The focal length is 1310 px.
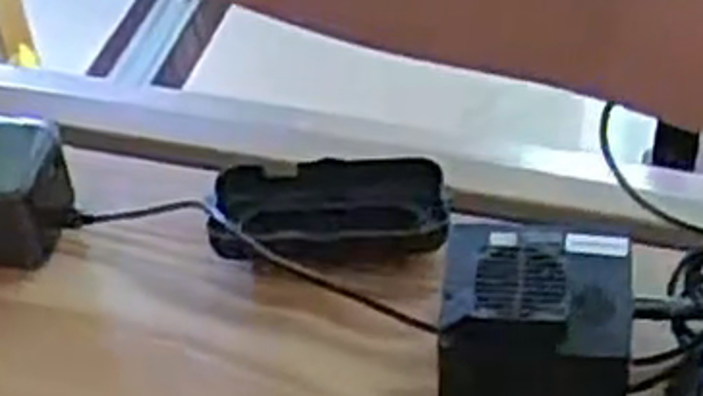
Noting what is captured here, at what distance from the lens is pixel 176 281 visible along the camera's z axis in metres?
0.610

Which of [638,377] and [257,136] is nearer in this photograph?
[638,377]

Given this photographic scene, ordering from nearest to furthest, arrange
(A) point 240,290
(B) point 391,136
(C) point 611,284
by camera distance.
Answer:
(C) point 611,284, (A) point 240,290, (B) point 391,136

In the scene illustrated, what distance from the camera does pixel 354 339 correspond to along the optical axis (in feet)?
1.904

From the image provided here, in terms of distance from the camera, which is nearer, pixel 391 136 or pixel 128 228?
pixel 128 228

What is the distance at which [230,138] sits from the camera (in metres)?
0.715

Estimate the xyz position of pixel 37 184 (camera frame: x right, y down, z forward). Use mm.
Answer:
(-147, -6, 615)

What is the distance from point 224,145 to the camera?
0.711 m

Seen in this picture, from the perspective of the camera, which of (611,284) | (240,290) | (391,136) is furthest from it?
(391,136)

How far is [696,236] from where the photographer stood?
0.605m

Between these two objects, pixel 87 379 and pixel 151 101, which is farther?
pixel 151 101

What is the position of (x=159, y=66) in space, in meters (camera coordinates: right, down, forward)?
(-0.105, -0.072, 0.718)

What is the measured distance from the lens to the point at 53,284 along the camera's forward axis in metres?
0.614

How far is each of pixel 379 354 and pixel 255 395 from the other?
0.185 ft

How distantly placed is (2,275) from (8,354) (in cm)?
4.9

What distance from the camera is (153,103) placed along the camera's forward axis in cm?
72.2

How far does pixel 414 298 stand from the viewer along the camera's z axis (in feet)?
1.966

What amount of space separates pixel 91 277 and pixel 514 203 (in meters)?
0.207

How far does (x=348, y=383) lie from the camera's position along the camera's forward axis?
564 mm

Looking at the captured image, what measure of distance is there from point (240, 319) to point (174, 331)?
3.0cm

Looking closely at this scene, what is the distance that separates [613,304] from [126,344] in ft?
0.702

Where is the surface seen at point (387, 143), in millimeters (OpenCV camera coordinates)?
(19, -29, 702)

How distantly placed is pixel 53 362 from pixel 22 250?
6.5 centimetres
